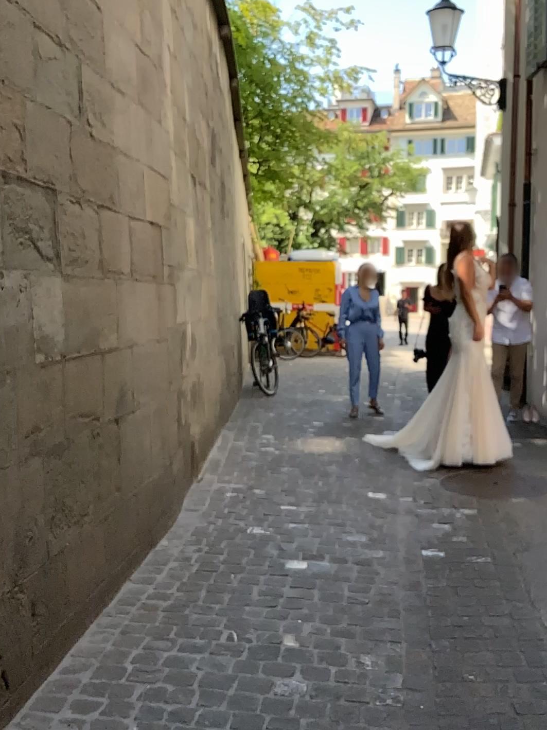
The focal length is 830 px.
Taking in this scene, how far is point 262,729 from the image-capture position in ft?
8.13

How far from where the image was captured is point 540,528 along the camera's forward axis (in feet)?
14.3

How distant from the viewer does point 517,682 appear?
273 cm

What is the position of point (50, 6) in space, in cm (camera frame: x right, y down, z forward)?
(-80, -128, 296)

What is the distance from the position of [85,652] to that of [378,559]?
5.00 feet

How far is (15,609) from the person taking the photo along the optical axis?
2.57 meters

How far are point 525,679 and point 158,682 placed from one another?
3.94 feet

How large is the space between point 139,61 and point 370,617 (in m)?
2.87

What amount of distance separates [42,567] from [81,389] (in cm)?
70

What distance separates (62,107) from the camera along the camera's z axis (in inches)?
120

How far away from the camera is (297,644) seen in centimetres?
303

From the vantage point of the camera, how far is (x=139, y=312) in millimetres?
3975

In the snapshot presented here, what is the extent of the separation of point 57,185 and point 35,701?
1714mm

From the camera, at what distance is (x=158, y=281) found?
4.36 meters

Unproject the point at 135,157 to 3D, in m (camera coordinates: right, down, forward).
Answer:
(-0.66, -1.00, 3.99)

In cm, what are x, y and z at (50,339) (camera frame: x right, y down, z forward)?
(-76, -9, 289)

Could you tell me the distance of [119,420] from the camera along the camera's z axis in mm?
3671
